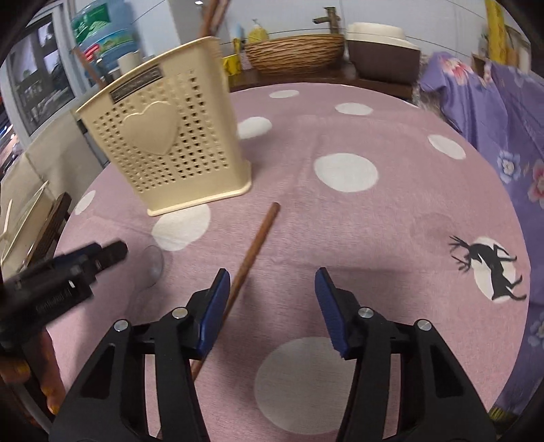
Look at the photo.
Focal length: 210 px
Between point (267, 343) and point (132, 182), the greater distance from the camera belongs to point (132, 182).
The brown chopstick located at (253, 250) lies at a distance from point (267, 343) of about 7.4 centimetres.
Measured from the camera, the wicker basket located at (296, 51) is 49.0 centimetres away.
